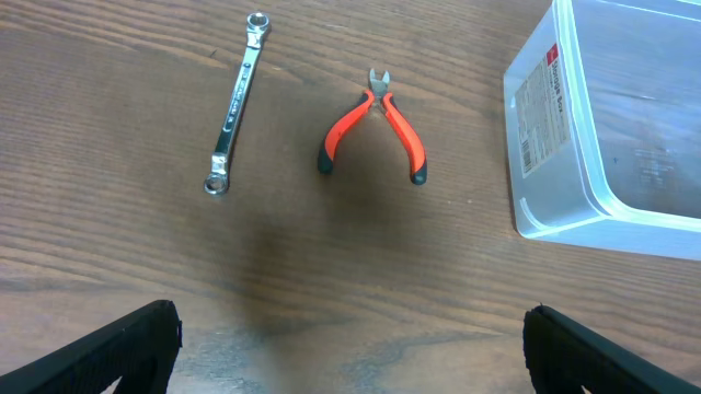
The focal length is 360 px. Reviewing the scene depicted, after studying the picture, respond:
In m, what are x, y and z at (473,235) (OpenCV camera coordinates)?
(0.094, 0.030, 0.275)

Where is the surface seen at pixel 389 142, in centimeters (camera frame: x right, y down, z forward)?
(3.0, -4.5, 29.2)

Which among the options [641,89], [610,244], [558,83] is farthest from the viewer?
[641,89]

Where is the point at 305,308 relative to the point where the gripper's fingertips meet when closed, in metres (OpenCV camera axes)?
(-0.031, 0.040, 0.142)

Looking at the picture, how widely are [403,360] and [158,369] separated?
7.14 inches

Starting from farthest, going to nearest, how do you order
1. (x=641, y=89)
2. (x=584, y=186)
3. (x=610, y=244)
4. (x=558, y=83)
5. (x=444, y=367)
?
(x=641, y=89) > (x=610, y=244) > (x=444, y=367) > (x=558, y=83) > (x=584, y=186)

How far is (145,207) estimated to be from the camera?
0.244 meters

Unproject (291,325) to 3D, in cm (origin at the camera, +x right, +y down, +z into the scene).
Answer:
(-4.0, 8.4, 23.2)

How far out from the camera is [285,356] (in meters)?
0.225

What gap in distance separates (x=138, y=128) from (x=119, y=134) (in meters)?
0.013

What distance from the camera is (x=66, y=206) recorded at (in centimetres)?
23.6

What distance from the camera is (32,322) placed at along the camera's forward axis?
21.0cm

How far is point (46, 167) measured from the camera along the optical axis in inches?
9.55

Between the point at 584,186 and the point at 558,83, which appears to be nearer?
the point at 584,186

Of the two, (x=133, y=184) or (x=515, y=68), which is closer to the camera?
(x=133, y=184)

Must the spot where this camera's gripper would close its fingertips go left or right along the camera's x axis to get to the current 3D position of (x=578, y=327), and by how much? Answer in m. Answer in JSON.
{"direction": "right", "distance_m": 0.051}

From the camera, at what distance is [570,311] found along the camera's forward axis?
0.870ft

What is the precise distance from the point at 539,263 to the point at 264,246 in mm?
209

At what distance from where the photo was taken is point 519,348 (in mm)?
250

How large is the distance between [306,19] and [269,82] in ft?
0.259

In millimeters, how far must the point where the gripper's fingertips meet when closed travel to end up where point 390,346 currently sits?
158

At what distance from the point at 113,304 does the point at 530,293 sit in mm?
287

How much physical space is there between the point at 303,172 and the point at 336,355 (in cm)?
13.1

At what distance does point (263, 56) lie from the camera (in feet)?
0.993

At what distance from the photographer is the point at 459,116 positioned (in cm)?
31.2

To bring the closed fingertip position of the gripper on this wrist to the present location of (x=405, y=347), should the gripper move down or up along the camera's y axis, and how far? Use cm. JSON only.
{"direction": "down", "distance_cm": 6.7}

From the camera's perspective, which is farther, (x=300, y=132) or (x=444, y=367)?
(x=300, y=132)
